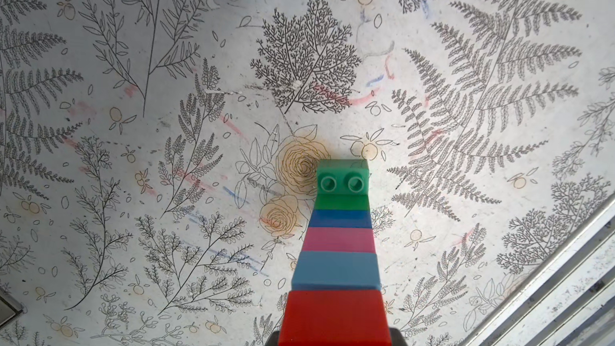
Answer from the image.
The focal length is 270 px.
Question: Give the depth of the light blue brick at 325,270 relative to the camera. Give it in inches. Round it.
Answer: approx. 4 inches

